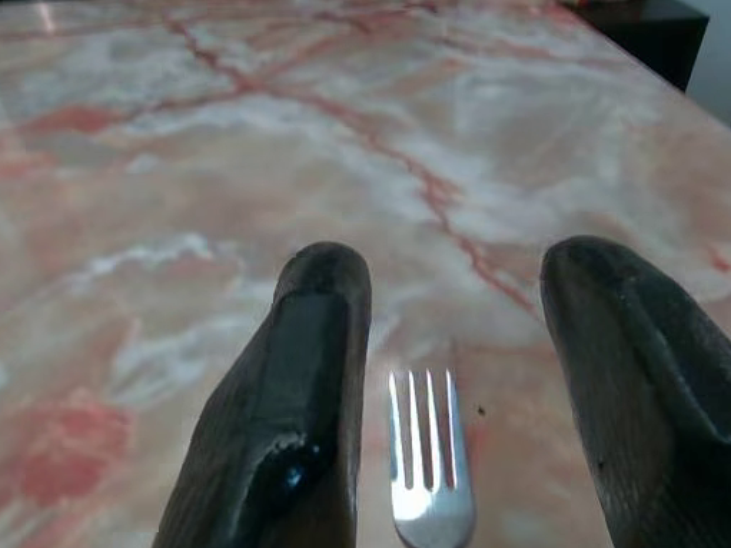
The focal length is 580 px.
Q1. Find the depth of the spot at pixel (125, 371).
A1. 218 mm

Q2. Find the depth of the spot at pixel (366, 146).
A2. 343 mm

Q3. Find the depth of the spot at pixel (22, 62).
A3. 505 mm

